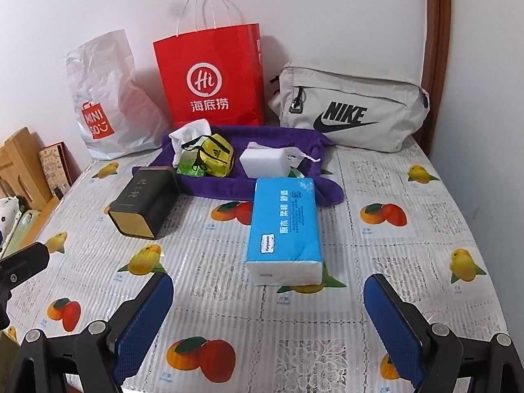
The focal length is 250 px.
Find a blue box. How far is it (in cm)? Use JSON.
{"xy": [283, 248], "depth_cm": 29.1}
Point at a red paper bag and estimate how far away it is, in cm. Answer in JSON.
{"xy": [212, 72], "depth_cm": 50.4}
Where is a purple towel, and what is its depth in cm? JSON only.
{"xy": [234, 186], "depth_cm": 42.9}
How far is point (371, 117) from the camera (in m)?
0.499
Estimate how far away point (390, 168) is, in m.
0.491
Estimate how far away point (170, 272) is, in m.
0.341
